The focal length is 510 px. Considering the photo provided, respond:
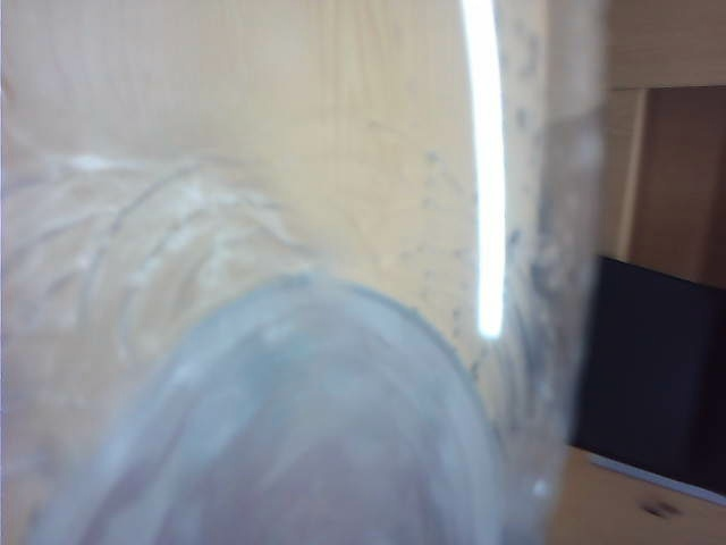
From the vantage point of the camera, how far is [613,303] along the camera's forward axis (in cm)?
103.7

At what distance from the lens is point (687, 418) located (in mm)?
1004

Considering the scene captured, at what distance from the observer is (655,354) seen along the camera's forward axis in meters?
1.00
